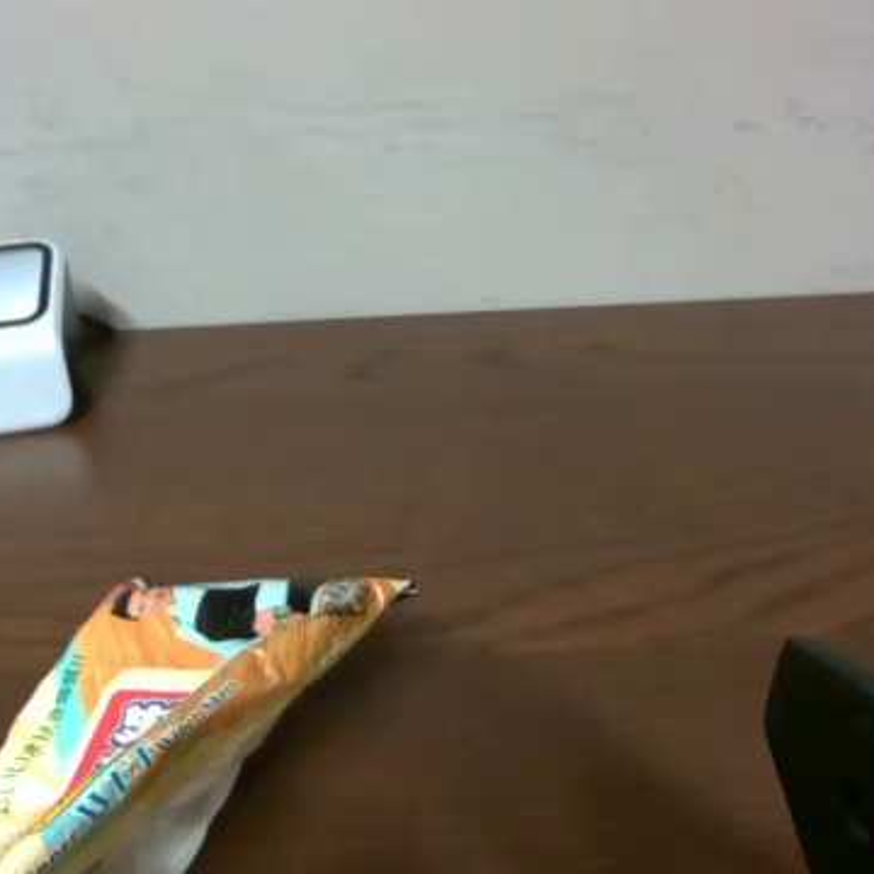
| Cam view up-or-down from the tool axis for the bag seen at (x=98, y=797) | down |
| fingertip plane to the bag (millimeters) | 67 |
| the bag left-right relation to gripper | left |
